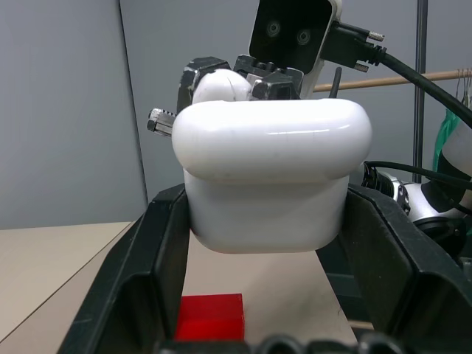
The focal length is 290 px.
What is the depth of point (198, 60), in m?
0.122
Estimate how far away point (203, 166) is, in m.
0.072
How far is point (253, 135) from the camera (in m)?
0.070
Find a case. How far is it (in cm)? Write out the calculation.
Pixel: (273, 178)
Endpoints: (184, 177), (348, 175)
Size in the image = √((348 − 184)² + (177 − 175)²) = 164 px
True size ≈ 4.5 cm
Distance from the camera = focal length × true size ÷ size in the image = 290 × 4.5 ÷ 164 = 8.0 cm
